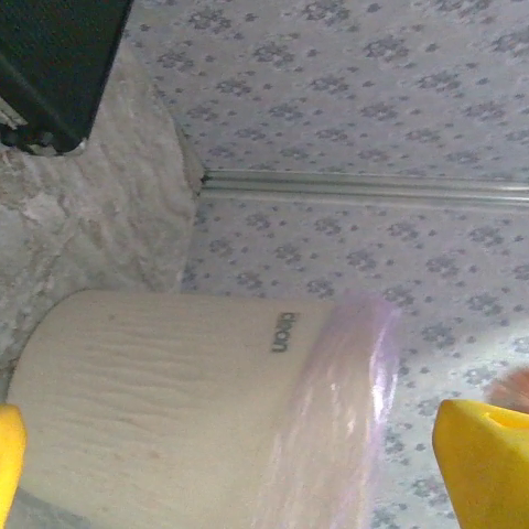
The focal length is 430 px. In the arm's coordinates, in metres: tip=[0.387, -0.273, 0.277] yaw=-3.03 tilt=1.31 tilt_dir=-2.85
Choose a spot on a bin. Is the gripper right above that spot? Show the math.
Bin: pixel (172, 409)
Spot straight below the gripper: left of the picture
Offset right in the picture ≈ 0.199 m
Offset up in the picture ≈ -0.144 m
Picture right, in the arm's axes = (cos(yaw), sin(yaw)) = (cos(-3.03), sin(-3.03)) = (-0.994, -0.111)
Picture up, in the arm's axes = (-sin(yaw), cos(yaw)) = (0.111, -0.994)
Move = offset right · picture right + offset up · picture up = 0.199 · (-0.994, -0.111) + (-0.144) · (0.111, -0.994) = (-0.214, 0.121) m
New position = tip + move = (0.387, -0.273) + (-0.214, 0.121) = (0.173, -0.152) m
Distance to move = √((-0.214)² + 0.121²) = 0.246 m
Lined up (within 0.02 m)? 0.246 ≥ 0.02, so no
